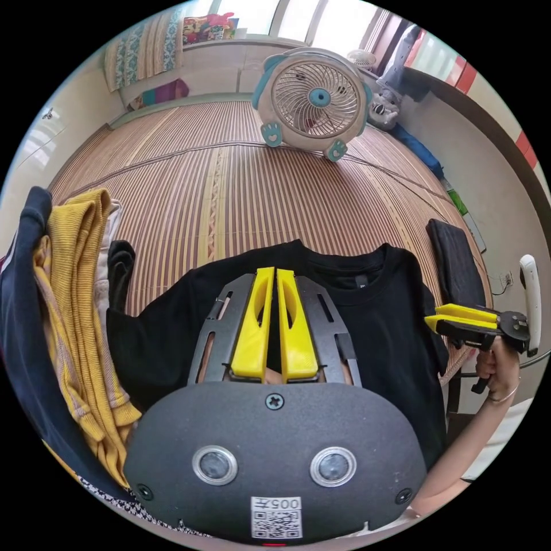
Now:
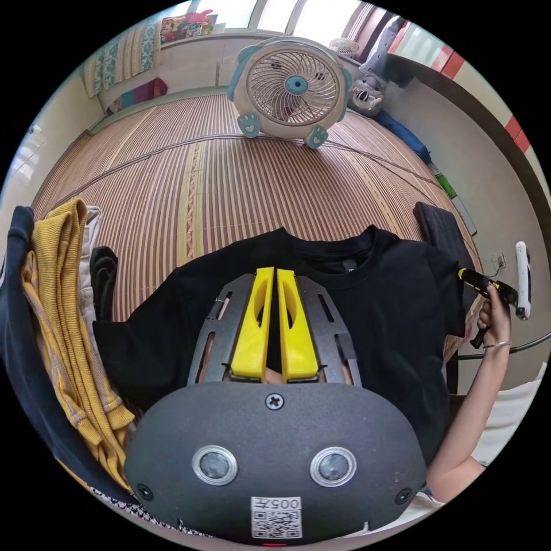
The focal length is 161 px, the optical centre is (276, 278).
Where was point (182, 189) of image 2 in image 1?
[205, 191]
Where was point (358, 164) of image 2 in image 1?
[374, 178]
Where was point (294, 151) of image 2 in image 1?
[314, 163]
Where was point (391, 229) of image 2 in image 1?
[404, 245]
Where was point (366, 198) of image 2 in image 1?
[381, 213]
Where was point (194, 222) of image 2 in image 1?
[216, 225]
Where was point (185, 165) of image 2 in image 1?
[208, 168]
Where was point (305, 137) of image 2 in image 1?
[325, 149]
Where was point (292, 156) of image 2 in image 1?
[312, 168]
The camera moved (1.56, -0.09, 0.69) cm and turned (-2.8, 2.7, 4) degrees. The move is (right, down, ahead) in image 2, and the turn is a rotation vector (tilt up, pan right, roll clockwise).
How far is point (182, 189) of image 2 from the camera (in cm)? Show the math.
Same point in image 1: (205, 191)
Lens distortion: too large to triangulate
Estimated depth ≈ 24.7 cm
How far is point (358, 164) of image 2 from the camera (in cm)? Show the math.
Same point in image 1: (374, 178)
Lens distortion: too large to triangulate
Estimated depth ≈ 39.2 cm
